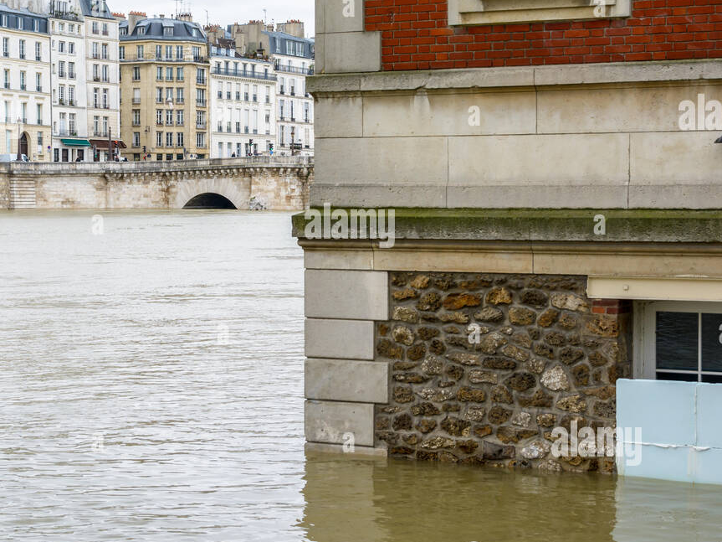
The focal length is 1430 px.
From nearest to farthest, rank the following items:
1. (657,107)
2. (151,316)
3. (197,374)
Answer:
(657,107), (197,374), (151,316)

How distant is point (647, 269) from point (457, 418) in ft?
5.90

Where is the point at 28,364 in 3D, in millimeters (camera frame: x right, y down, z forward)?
(-4293, 1208, 18410)

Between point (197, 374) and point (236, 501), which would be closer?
point (236, 501)

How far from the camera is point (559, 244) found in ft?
33.0

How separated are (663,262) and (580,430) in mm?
1358

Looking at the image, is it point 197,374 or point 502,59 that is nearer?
point 502,59

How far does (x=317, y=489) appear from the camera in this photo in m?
10.3

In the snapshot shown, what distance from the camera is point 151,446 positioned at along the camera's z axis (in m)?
12.3

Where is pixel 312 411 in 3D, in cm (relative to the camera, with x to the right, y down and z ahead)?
(-37, 108, 1102)

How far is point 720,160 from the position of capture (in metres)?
9.68

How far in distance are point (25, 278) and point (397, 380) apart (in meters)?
26.1

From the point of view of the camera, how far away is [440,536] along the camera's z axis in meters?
8.94

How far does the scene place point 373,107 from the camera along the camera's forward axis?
1063cm

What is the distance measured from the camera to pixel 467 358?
10416 millimetres

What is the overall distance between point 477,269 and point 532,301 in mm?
460

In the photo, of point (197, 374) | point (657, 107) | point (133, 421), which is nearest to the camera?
point (657, 107)

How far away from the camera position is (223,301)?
28107mm

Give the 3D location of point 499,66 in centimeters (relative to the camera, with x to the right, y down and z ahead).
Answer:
(99, -147, 1028)

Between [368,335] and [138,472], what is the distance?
214 centimetres

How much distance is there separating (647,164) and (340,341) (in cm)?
264

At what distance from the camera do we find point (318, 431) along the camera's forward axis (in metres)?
11.0

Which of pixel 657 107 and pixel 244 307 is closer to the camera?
pixel 657 107
